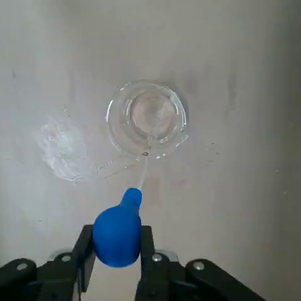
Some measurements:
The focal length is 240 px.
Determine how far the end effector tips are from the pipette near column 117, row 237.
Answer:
2.4 centimetres
